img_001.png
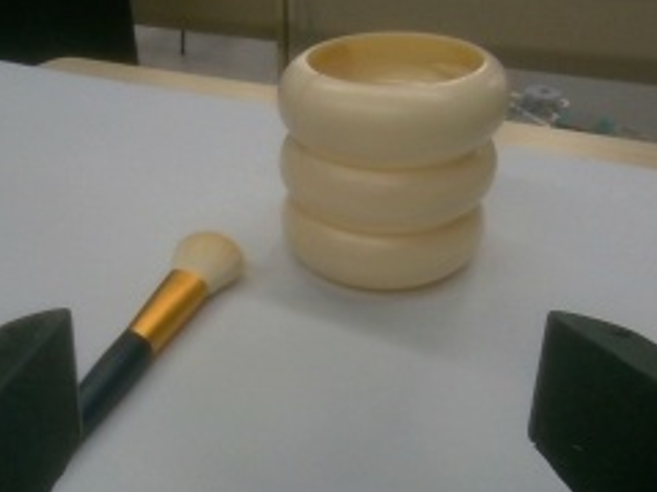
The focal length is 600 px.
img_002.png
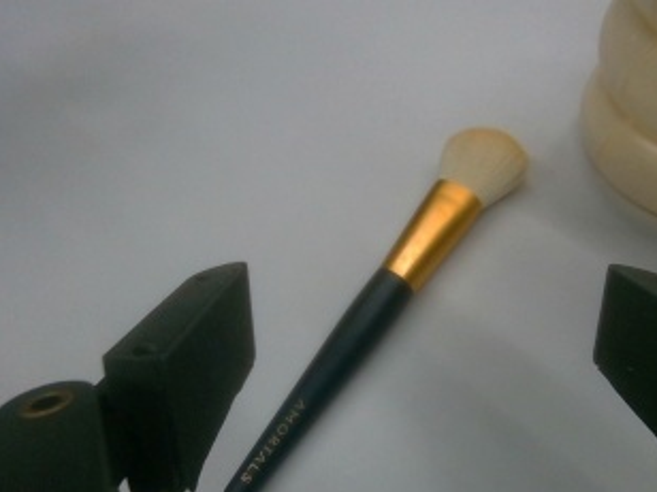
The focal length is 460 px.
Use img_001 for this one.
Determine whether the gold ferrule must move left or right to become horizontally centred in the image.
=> right
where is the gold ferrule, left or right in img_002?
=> right
